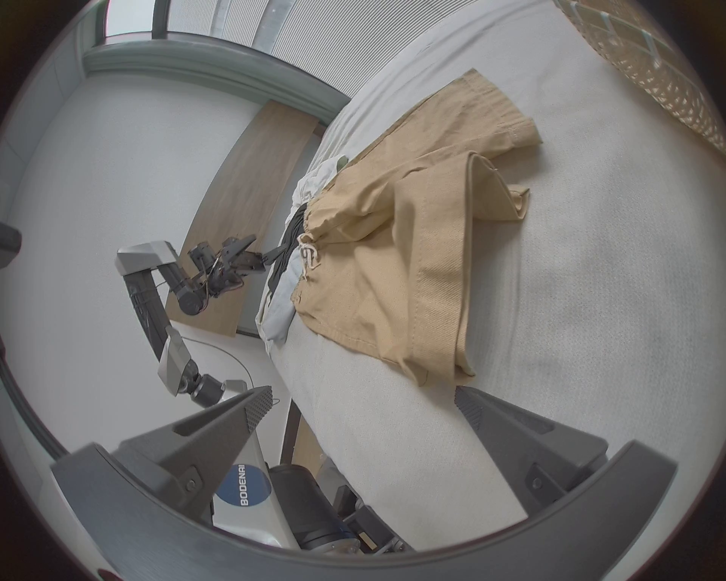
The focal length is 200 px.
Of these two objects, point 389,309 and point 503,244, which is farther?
point 389,309

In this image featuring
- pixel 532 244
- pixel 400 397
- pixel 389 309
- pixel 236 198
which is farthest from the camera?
pixel 236 198

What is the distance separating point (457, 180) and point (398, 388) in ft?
0.542

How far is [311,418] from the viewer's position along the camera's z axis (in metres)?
0.278

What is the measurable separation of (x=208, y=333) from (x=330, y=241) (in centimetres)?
98.4

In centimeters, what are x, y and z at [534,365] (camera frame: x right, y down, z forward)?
(9.8, 4.2, 8.5)

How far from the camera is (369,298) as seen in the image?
22.8 cm

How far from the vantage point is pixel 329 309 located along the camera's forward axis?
1.015 feet

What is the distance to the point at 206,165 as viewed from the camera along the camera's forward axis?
818 millimetres

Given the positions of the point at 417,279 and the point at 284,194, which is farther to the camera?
the point at 284,194

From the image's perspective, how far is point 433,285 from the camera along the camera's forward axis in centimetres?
10.9

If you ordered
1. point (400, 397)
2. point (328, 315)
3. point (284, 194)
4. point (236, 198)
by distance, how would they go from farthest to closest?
point (284, 194) → point (236, 198) → point (328, 315) → point (400, 397)

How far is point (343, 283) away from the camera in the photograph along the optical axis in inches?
11.85

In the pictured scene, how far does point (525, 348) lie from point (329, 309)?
263 mm

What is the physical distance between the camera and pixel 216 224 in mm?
838

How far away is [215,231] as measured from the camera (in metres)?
0.838

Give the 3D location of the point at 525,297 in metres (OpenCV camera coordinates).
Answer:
(0.101, 0.004, 0.100)

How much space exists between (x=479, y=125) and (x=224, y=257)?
487mm

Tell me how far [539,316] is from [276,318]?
0.532 metres

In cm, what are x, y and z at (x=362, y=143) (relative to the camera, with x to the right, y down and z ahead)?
(0.0, -38.2, 43.3)

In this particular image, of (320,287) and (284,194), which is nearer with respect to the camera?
(320,287)

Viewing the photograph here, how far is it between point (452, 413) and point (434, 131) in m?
0.305

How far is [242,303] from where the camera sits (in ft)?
2.920
